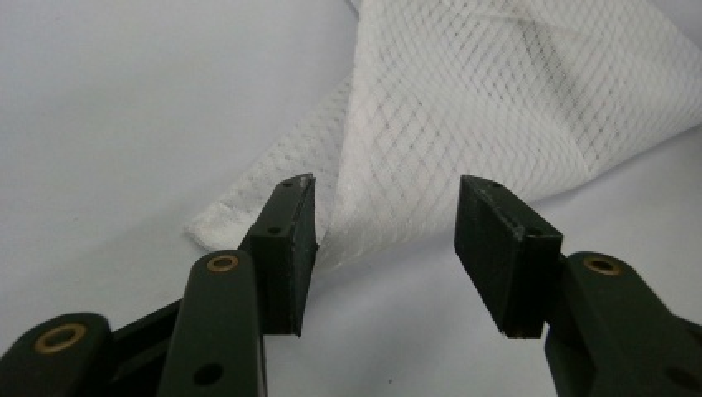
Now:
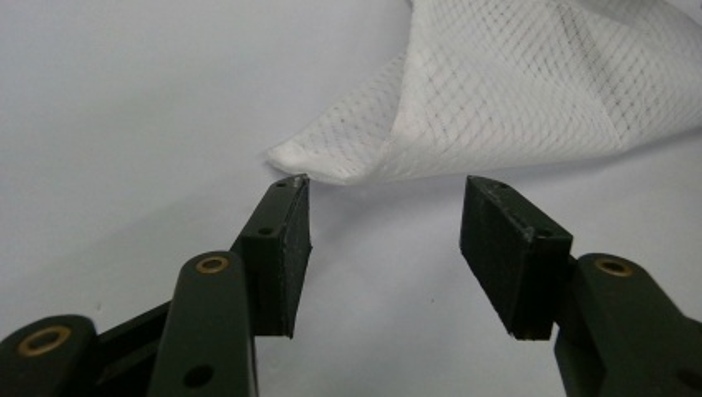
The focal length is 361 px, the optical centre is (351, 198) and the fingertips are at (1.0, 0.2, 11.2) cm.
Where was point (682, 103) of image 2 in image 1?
[651, 121]
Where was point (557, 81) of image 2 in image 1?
[520, 110]
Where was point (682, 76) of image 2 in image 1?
[651, 92]
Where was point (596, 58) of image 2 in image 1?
[562, 79]
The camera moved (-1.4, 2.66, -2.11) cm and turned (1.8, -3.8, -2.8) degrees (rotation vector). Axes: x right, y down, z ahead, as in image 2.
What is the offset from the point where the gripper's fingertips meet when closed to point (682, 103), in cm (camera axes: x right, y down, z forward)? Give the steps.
Match in image 1: (651, 121)
Lens distortion: small
Corrected for the turn = (651, 121) rotated by (-1.8, 3.8, 2.8) degrees = (695, 145)
Parallax in y = 145 − 103 = 42 px
Pixels from centre = 145 − 198 = -53 px
Depth = (focal length × move down − pixels from centre × move ahead) / parallax = (361 × 2.66 − (-53) × (-2.11)) / 42 = (960.26 − 111.83) / 42 = 848.43 / 42 = 20.2 cm
Right of the camera ≈ 18.8 cm
Down from the camera ≈ -5.4 cm
Offset = (right, down, depth) − fingertips = (18.8, -5.4, 20.2) − (1.0, 0.2, 11.2) = (17.8, -5.6, 9.0) cm
If I closed now, would that point be between the fingertips? no
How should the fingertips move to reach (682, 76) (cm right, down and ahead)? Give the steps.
Match in image 1: (651, 92)
Lens distortion: small
Corrected for the turn = (651, 92) rotated by (-1.8, 3.8, 2.8) degrees = (696, 114)
Parallax in y = 114 − 76 = 38 px
Pixels from centre = 114 − 198 = -84 px
Depth = (focal length × move down − pixels from centre × move ahead) / parallax = (361 × 2.66 − (-84) × (-2.11)) / 38 = (960.26 − 177.24) / 38 = 783.02 / 38 = 20.6 cm
Right of the camera ≈ 19.1 cm
Down from the camera ≈ -7.0 cm
Offset = (right, down, depth) − fingertips = (19.1, -7.0, 20.6) − (1.0, 0.2, 11.2) = (18.1, -7.2, 9.4) cm
If I closed now, would that point be between the fingertips? no
